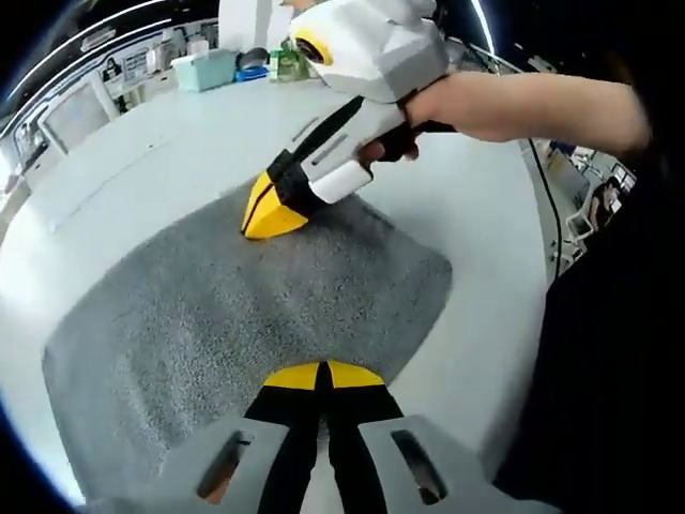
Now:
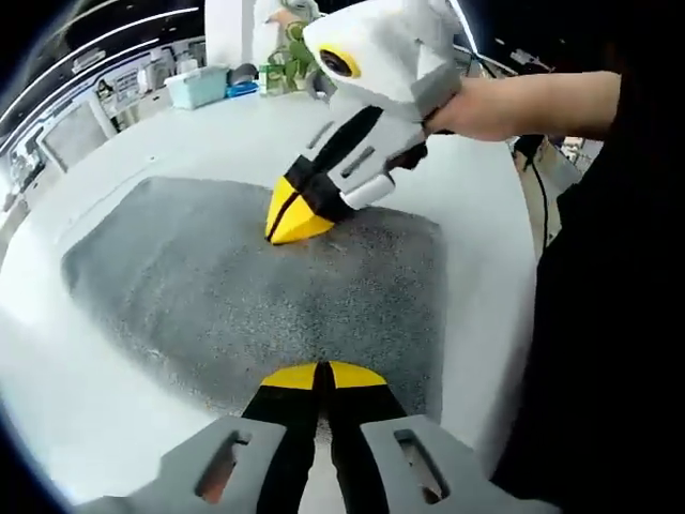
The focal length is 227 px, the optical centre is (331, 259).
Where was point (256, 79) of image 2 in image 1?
[267, 64]
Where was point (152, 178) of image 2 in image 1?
[150, 166]
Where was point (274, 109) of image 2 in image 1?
[283, 97]
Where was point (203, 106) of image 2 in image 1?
[211, 89]
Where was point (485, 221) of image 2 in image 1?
[498, 236]
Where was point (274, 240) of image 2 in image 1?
moved
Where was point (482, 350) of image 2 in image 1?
[482, 378]
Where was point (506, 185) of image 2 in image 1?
[520, 196]
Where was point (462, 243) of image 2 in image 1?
[474, 261]
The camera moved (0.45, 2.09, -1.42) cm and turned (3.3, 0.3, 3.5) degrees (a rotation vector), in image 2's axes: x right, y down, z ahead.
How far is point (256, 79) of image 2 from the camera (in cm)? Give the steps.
Match in image 1: (267, 64)
Lens distortion: too large to triangulate
Depth ≈ 57.5 cm
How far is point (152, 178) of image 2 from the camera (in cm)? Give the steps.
Match in image 1: (150, 166)
Lens distortion: too large to triangulate
Depth ≈ 24.2 cm
